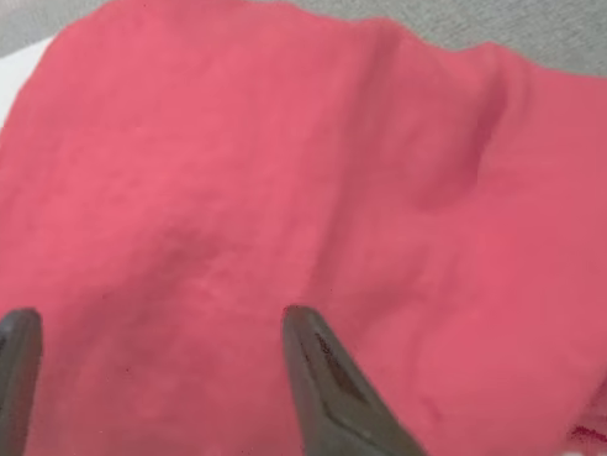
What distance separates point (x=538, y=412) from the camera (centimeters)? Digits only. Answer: 13.3
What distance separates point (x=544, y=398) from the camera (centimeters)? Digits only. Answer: 13.4
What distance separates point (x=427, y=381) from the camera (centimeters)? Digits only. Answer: 14.1
